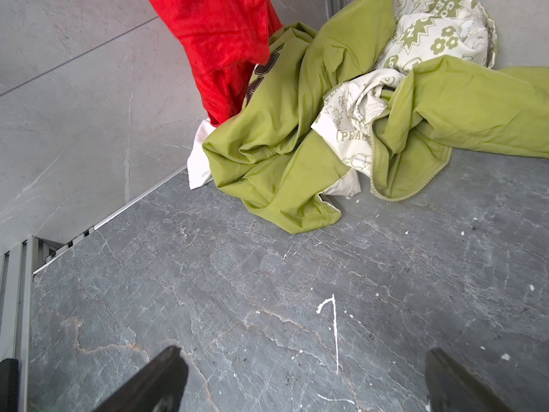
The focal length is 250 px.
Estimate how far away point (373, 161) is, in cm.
27.2
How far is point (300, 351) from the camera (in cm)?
24.6
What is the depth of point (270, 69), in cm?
32.1
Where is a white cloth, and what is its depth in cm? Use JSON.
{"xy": [198, 163], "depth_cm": 40.1}
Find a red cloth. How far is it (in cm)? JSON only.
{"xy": [222, 28], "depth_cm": 24.8}
